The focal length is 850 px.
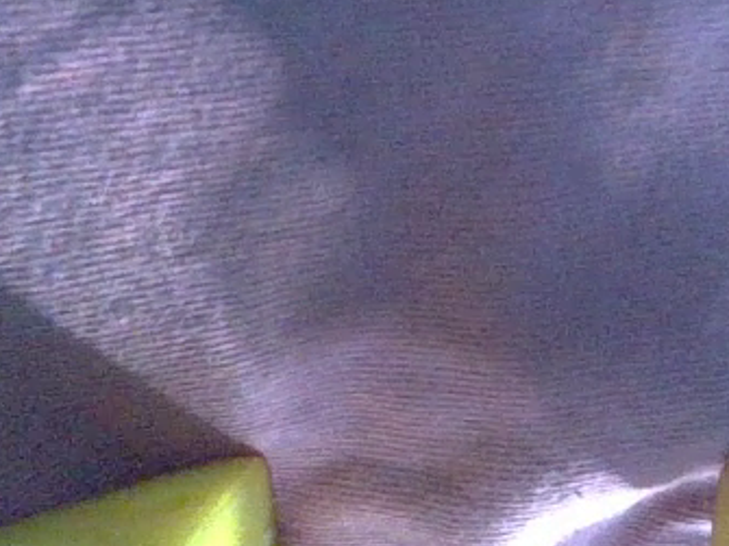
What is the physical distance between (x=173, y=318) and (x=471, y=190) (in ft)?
0.104

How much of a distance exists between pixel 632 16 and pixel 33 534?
7.2 centimetres

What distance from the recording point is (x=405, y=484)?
0.300 ft

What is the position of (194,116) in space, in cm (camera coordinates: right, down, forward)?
(-1.5, -1.4, 7.9)

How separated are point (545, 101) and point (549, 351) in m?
0.026

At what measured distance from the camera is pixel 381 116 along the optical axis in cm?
8.1

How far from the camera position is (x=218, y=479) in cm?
8.6

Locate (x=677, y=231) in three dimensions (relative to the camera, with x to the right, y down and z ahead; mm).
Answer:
(34, -4, 89)

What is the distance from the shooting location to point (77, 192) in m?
0.079

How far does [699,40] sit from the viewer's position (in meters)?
0.082

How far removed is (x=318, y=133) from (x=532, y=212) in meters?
0.024

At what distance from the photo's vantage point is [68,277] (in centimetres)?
8.2

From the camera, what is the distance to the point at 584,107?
84mm

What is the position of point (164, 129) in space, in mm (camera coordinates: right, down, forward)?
(-18, -13, 79)

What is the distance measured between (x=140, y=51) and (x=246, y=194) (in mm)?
16

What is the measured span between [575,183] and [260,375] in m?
0.038

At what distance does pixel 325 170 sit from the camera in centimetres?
8.3

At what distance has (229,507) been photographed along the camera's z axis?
3.23 inches
